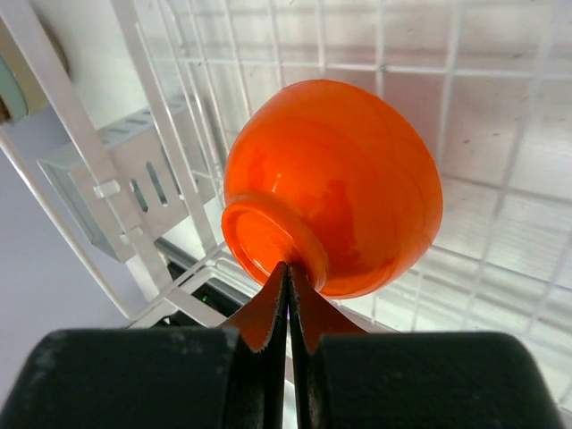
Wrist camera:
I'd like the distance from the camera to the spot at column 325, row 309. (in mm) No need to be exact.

about 94 millimeters

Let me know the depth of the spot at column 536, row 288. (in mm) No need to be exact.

about 201 millimeters

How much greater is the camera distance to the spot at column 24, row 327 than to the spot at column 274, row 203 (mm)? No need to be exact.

about 468 millimeters

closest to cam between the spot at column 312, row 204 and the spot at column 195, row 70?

the spot at column 312, row 204

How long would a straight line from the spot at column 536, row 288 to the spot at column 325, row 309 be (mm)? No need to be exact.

about 170 millimeters

